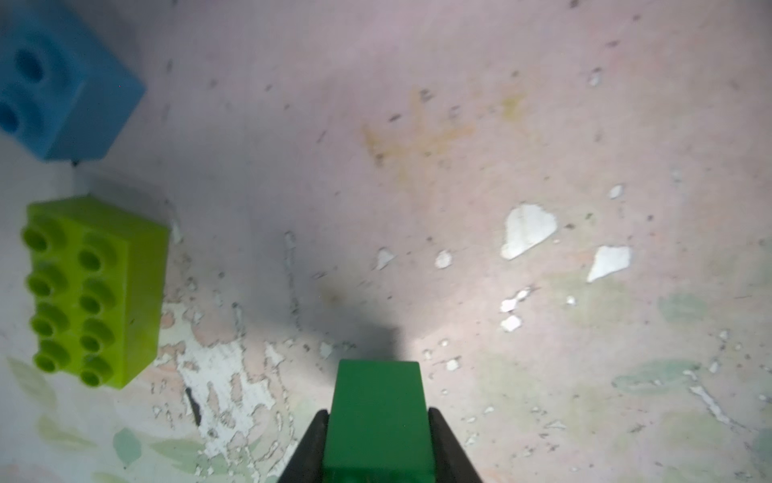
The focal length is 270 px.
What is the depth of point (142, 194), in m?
0.100
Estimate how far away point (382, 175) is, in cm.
9.4
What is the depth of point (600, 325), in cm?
11.1
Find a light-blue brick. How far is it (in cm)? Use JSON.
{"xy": [62, 83], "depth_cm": 7.2}
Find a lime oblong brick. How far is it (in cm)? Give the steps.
Location: (95, 293)
Opposite edges: (80, 380), (98, 199)
Size in the image = √((98 - 80)² + (380 - 199)²) = 182 px
Real size ≈ 6.4 cm
Distance = focal length × real size / size in the image = 270 × 6.4 / 182 = 9.5 cm
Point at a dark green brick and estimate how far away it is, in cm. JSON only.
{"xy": [378, 389], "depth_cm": 9.1}
